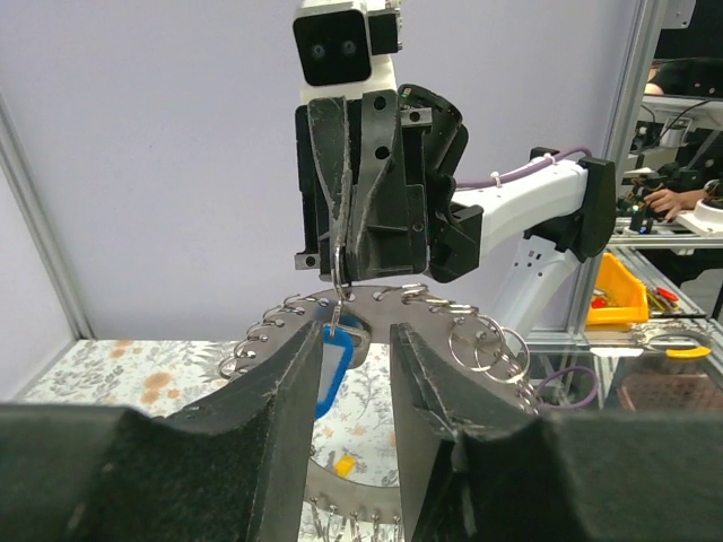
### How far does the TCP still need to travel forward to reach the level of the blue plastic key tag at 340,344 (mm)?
8

